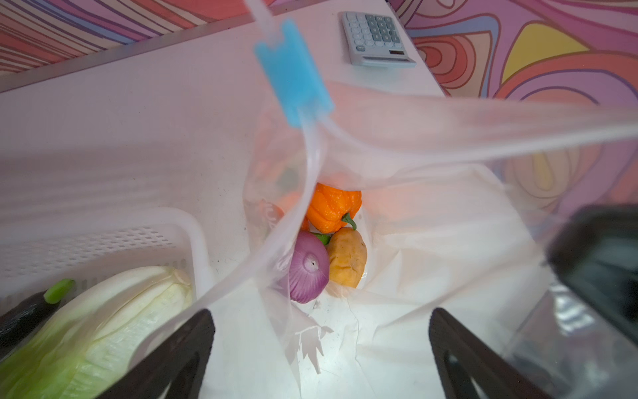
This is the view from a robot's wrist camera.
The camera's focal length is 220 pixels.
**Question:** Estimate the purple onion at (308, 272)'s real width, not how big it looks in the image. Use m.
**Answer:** 0.049 m

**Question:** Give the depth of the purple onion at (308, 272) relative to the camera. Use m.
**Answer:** 0.256 m

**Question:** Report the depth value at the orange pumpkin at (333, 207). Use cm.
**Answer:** 29.2 cm

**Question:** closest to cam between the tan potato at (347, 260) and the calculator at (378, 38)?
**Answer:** the tan potato

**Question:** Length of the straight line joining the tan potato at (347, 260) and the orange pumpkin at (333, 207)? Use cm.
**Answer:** 7.0 cm

